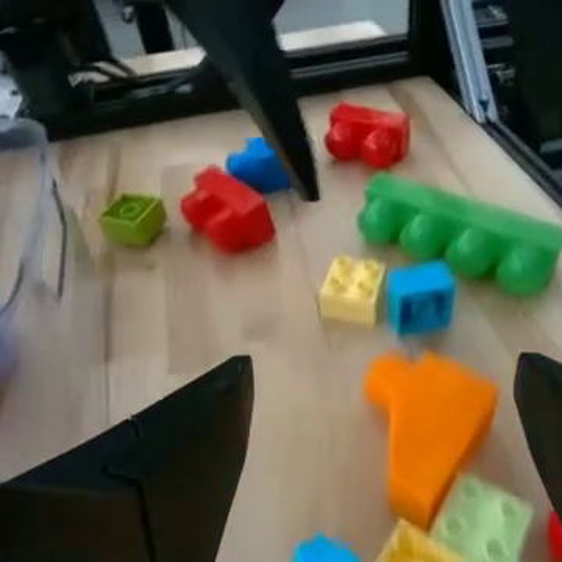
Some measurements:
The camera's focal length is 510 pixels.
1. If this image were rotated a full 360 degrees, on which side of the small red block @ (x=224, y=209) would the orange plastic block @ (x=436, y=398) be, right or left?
right
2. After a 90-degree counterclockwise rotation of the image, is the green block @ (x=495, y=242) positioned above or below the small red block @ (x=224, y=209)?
above
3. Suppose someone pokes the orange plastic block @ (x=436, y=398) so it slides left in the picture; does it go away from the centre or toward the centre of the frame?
toward the centre
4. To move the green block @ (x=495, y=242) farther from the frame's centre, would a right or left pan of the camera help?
left
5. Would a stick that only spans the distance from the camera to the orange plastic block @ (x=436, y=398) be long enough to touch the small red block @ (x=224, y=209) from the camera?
no
